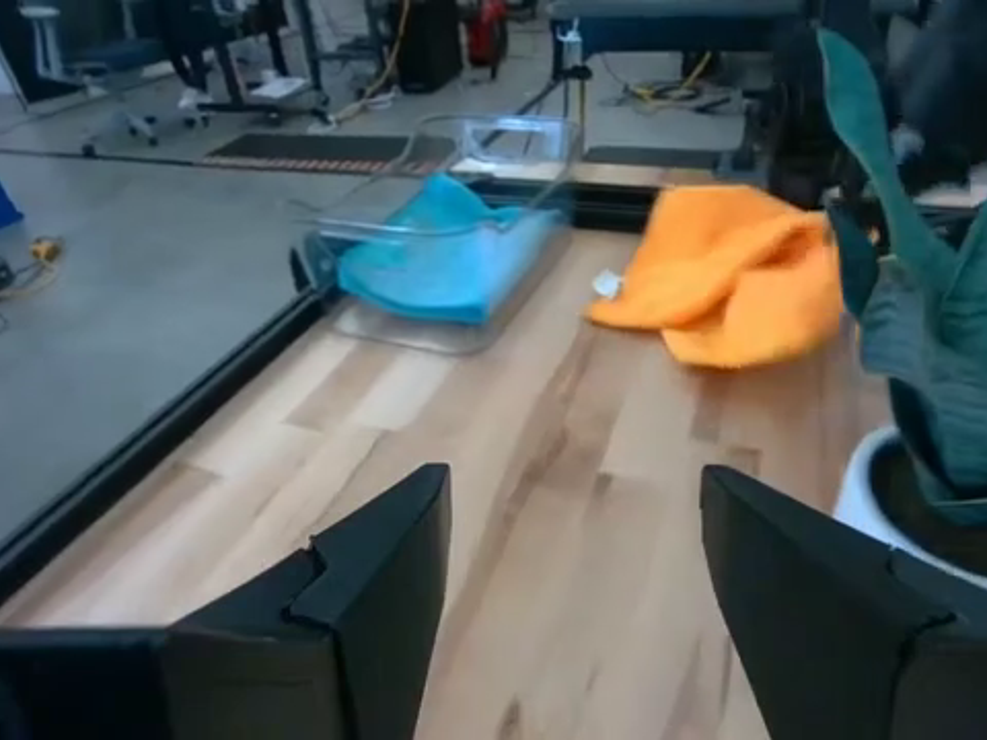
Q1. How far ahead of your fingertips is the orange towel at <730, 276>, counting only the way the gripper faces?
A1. Approx. 40.9 cm

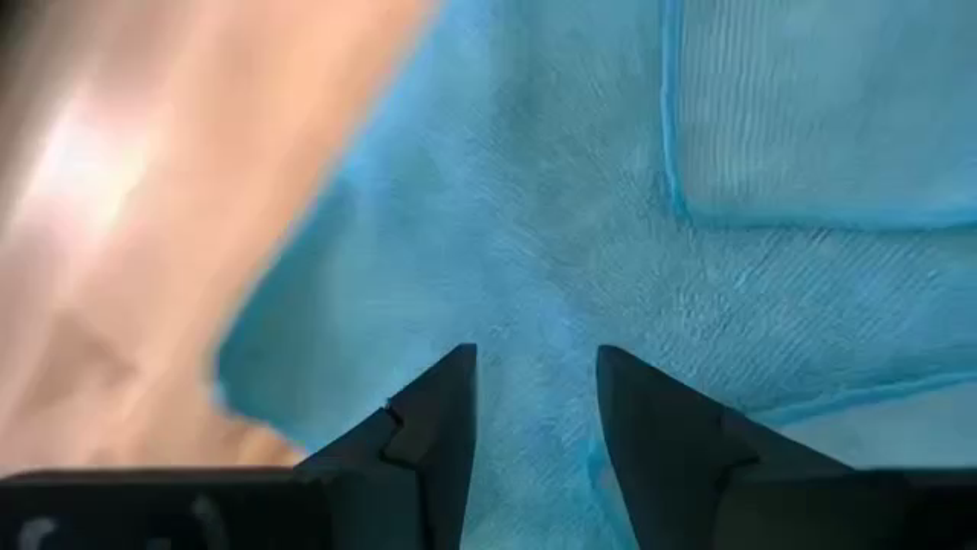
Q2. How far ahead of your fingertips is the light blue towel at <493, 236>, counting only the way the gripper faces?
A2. Approx. 3.9 cm

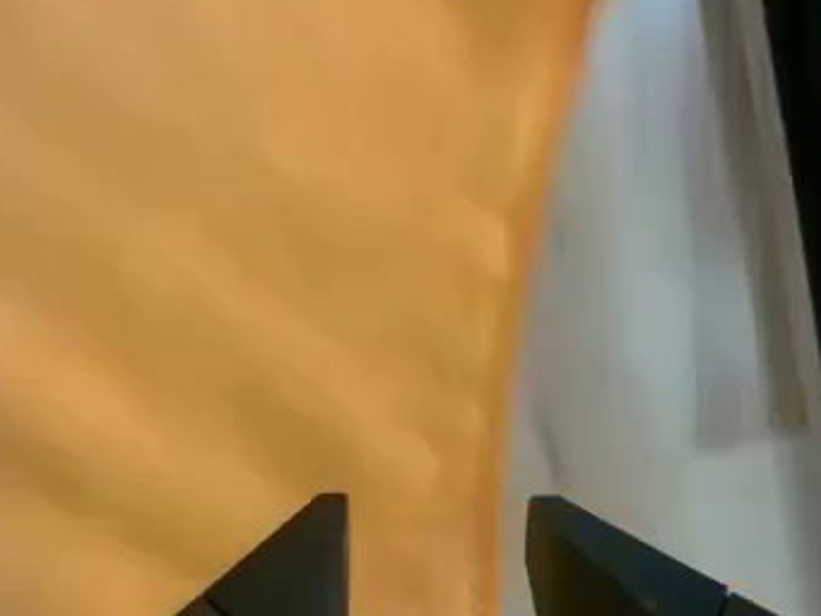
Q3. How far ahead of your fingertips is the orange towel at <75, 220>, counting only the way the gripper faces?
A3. Approx. 6.2 cm

